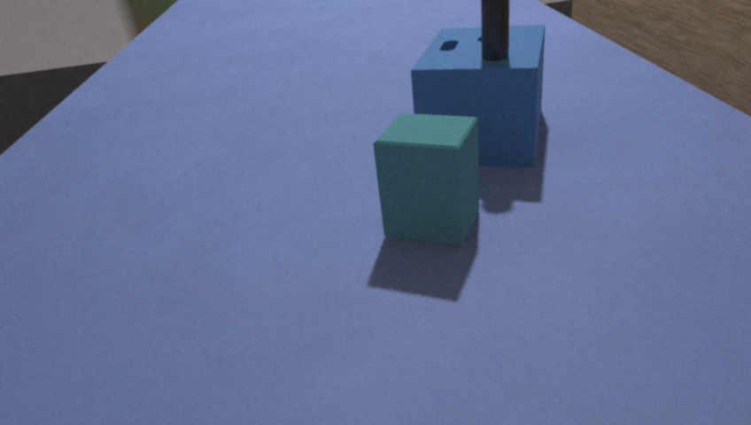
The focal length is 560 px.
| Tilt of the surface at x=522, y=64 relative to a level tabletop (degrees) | 1 |
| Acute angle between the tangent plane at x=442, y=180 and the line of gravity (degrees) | 0 |
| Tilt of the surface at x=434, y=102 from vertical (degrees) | 0 |
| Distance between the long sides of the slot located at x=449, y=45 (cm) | 1 |
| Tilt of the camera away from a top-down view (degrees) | 59 |
